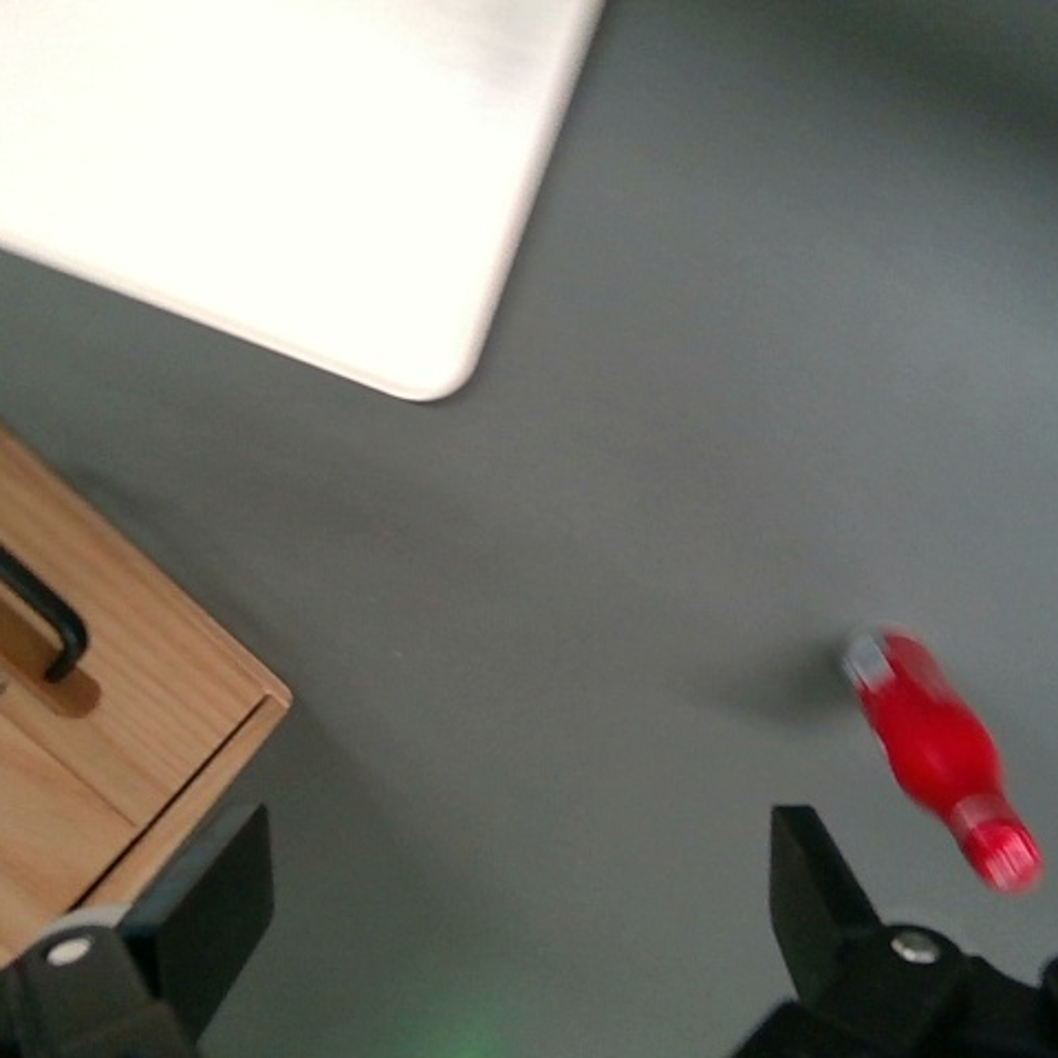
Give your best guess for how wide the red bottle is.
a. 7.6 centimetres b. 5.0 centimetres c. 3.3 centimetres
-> b
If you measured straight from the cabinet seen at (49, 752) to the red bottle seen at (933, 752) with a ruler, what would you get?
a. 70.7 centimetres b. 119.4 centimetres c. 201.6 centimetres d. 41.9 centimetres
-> d
